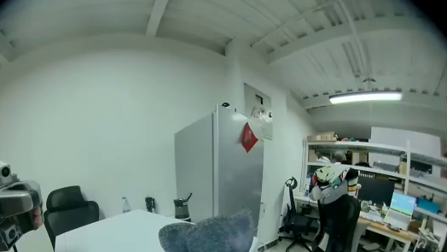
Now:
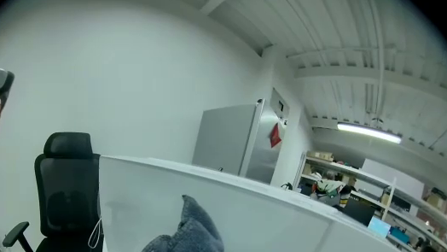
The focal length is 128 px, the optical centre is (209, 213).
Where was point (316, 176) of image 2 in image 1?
[324, 161]
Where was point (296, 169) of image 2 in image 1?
[300, 159]
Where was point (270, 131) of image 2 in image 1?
[239, 134]
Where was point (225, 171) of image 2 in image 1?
[198, 192]
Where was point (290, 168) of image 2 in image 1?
[290, 161]
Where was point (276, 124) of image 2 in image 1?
[246, 124]
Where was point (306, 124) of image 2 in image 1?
[298, 108]
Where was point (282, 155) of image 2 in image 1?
[274, 151]
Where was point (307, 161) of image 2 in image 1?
[311, 147]
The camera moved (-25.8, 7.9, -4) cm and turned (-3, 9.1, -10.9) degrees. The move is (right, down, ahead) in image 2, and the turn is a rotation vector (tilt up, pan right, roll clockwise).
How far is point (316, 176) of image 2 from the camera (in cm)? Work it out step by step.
Match in image 1: (324, 161)
Lens distortion: too large to triangulate
Depth ≈ 231.5 cm
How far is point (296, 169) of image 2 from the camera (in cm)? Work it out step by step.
Match in image 1: (300, 159)
Lens distortion: too large to triangulate
Depth ≈ 253.7 cm
